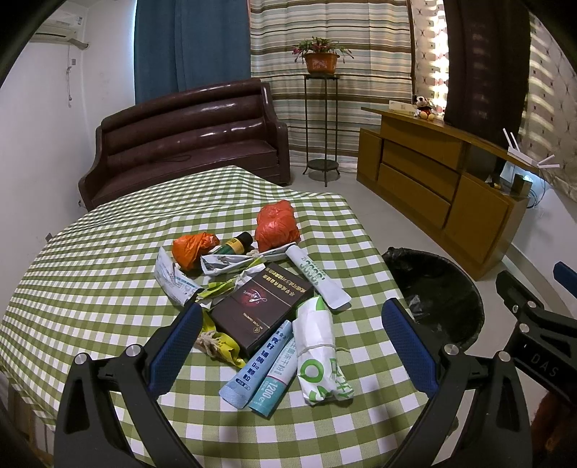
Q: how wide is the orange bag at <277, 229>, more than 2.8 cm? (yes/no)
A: yes
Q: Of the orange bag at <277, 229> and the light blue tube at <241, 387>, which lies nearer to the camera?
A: the light blue tube
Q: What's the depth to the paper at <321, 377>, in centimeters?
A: Maybe 12.7 cm.
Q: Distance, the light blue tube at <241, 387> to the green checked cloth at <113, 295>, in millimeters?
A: Somewhere around 222 mm.
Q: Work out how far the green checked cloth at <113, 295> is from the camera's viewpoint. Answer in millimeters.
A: The camera is 216 mm from the green checked cloth at <113, 295>.
